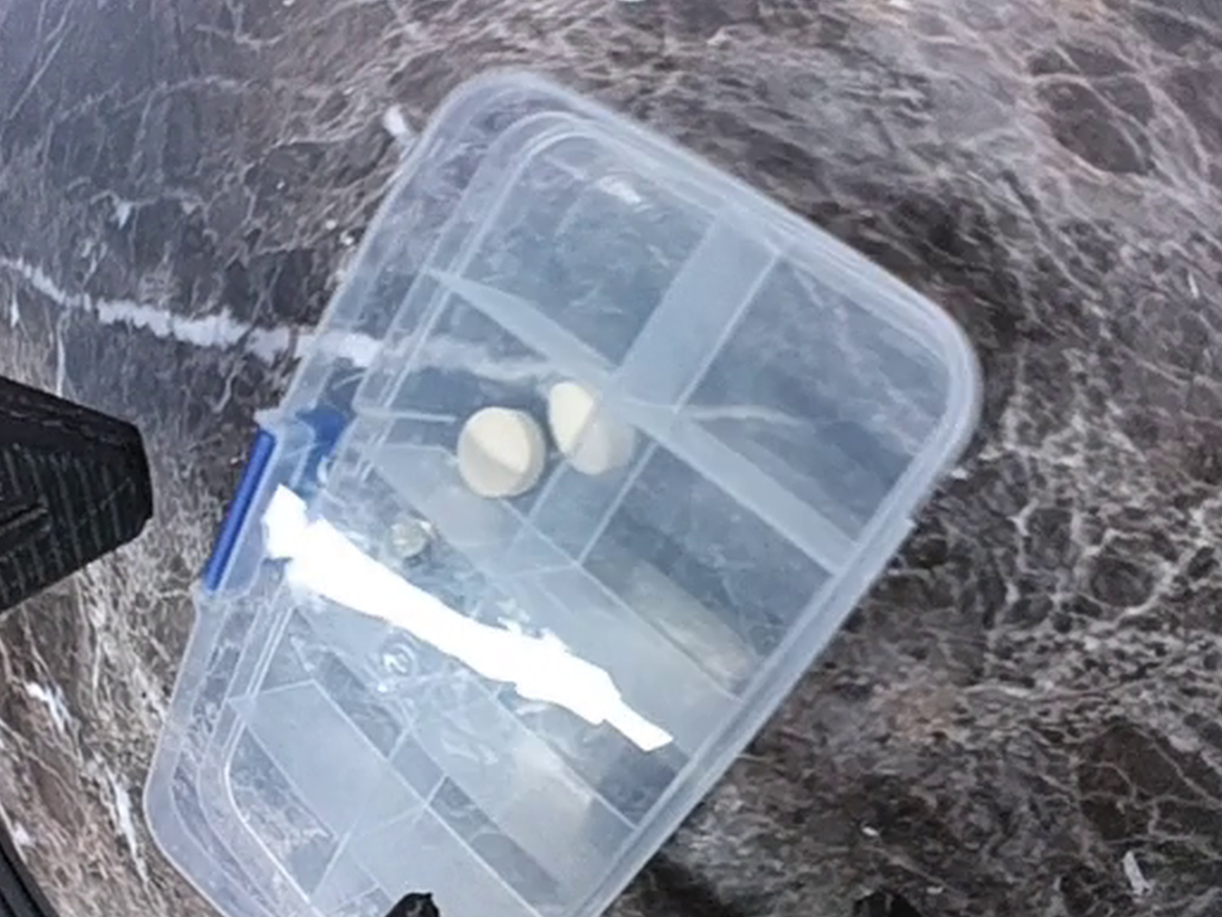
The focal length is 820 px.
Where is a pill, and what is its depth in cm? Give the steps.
Pixel: (503, 446)
Edges: (500, 408), (500, 496)
Span in pixels = 496 − 408 = 88 px
Physical span ≈ 1.3 cm
Distance from the camera = focal length × physical span ÷ span in pixels = 820 × 1.3 ÷ 88 = 12.1 cm
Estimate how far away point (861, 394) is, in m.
0.095
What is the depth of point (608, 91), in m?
0.107
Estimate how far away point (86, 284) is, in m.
0.170
